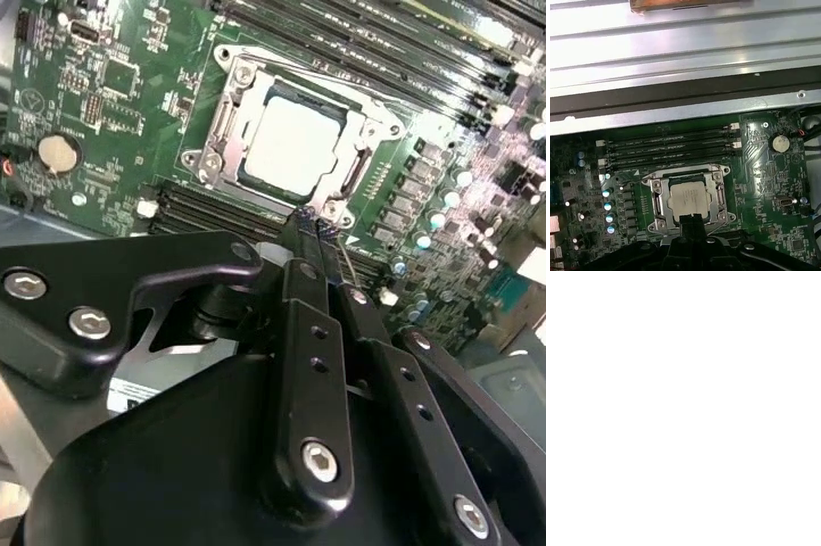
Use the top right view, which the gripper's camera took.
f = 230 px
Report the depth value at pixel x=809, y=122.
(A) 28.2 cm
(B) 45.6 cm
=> A
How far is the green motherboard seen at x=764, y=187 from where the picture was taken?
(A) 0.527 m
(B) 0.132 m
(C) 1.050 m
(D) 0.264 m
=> D
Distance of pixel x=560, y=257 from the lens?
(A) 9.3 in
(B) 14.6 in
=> A
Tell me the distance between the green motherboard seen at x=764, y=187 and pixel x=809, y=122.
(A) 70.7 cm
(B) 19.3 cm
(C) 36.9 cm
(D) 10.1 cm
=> D
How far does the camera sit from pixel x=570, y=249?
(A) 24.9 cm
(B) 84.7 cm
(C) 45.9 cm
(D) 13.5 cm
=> A
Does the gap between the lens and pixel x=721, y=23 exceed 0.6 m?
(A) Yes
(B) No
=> B
